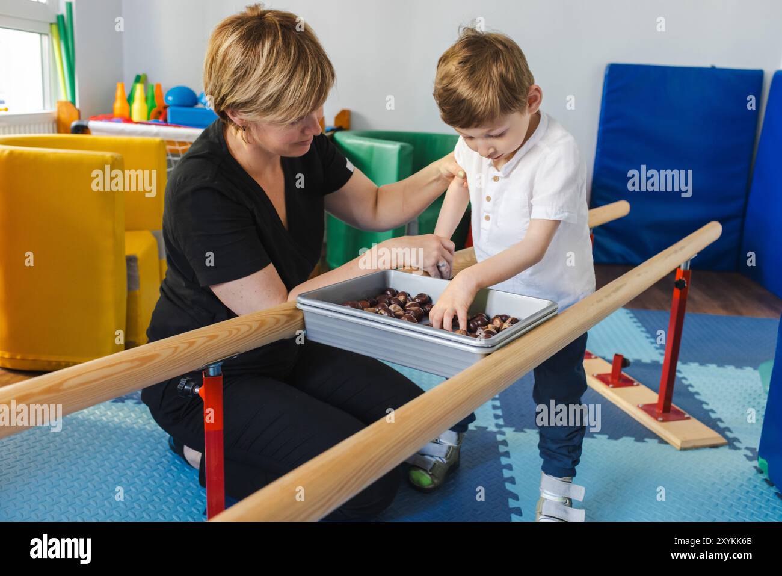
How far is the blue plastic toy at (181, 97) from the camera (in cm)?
358.2
